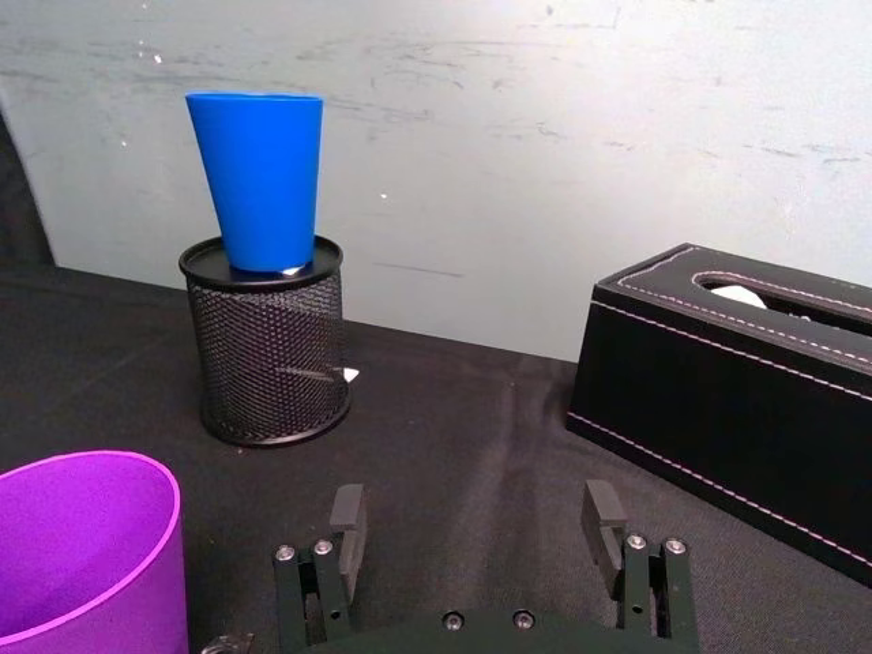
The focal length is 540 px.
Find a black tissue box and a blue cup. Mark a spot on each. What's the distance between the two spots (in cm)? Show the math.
Black tissue box: at (740, 401), depth ≈ 25.3 cm
Blue cup: at (259, 142), depth ≈ 23.9 cm
Difference across the image ≈ 25.3 cm
Depth difference = 25.3 − 23.9 = 1.4 cm
Straight-line distance = √(difference across the image² + depth difference²) = √(25.3² + 1.4²) = 25.3 cm
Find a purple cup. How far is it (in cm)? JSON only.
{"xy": [91, 568], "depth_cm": 17.4}
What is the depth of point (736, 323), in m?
0.251
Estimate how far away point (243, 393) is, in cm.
28.4
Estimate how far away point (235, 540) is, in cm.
23.8
